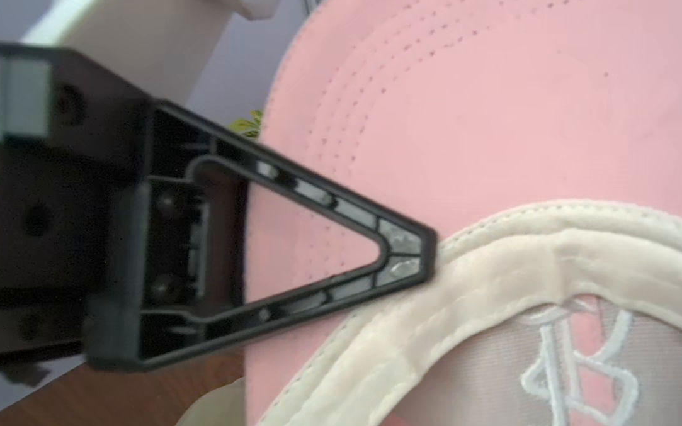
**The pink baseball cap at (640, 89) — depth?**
91 millimetres

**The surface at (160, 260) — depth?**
122 millimetres

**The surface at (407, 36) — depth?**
127 millimetres

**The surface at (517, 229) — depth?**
101 millimetres

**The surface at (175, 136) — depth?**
129 millimetres

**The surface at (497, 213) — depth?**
106 millimetres

